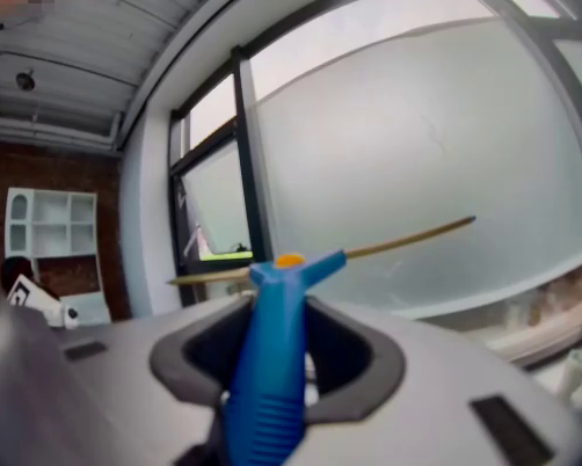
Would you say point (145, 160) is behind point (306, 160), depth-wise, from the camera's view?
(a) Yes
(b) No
(a)
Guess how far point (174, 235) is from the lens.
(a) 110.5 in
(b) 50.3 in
(b)
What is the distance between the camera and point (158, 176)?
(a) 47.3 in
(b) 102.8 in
(a)
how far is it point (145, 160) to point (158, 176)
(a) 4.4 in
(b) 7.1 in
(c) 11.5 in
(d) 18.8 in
(b)
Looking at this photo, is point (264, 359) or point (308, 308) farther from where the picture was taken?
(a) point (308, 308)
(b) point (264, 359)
(a)
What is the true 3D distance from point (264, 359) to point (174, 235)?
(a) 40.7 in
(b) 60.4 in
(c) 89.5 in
(b)
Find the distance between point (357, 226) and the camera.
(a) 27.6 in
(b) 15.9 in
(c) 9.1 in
(a)
